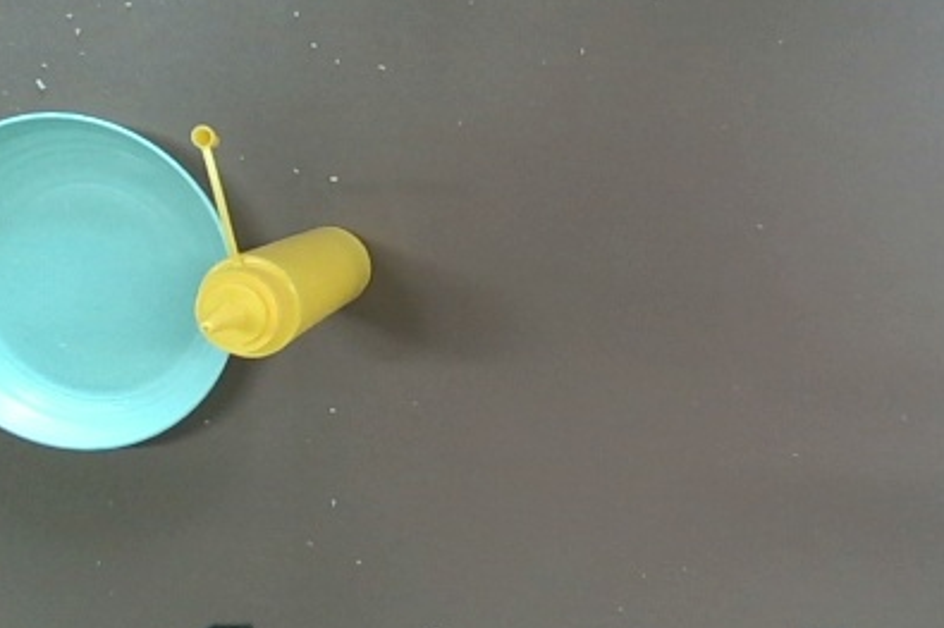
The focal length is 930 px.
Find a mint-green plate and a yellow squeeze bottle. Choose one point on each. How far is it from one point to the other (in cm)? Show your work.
Mint-green plate: at (60, 242), depth ≈ 54.8 cm
Yellow squeeze bottle: at (268, 294), depth ≈ 40.4 cm
Difference across the image ≈ 18.0 cm
Depth difference = 54.8 - 40.4 = 14.4 cm
Straight-line distance = sqrt(difference across the image^2 + depth difference^2) = sqrt(18.0^2 + 14.4^2) = 23.1 cm
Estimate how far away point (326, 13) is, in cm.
52.7
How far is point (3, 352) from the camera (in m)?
0.556
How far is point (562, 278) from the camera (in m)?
0.553
